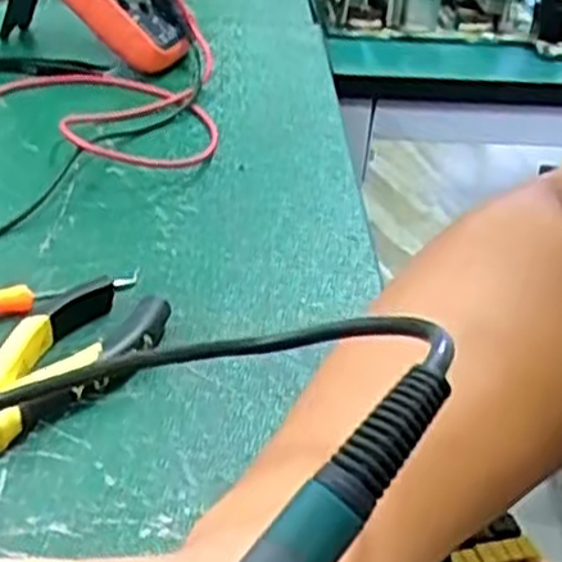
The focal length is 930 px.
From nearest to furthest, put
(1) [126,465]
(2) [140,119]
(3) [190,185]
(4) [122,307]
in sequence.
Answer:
(1) [126,465], (4) [122,307], (3) [190,185], (2) [140,119]

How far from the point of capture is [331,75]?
654 mm

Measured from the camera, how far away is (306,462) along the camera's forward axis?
25.8 centimetres

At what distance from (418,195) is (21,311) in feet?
5.770

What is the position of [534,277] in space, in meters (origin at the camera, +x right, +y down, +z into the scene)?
(0.088, -0.001, 0.328)

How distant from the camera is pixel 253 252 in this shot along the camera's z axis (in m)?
0.458

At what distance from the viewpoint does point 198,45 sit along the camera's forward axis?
2.087 feet

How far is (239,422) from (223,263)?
11.1 centimetres

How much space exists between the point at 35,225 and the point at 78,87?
0.169m

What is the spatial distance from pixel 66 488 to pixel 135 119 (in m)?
0.294

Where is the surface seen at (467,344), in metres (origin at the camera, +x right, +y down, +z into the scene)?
(0.060, 0.020, 0.305)

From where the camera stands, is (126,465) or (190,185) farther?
(190,185)

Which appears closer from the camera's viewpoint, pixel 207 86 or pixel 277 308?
pixel 277 308

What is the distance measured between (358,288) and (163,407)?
0.407ft

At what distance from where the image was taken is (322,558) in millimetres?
169

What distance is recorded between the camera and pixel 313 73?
2.139ft

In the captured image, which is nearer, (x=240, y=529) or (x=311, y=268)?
(x=240, y=529)

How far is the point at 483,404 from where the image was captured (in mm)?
291

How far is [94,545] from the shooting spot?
30.5 cm

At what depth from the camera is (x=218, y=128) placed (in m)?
0.563

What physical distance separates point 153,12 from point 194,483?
396mm

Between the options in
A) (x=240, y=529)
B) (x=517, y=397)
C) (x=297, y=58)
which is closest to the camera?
(x=240, y=529)

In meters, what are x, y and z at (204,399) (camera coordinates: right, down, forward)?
(-0.030, 0.046, 0.361)
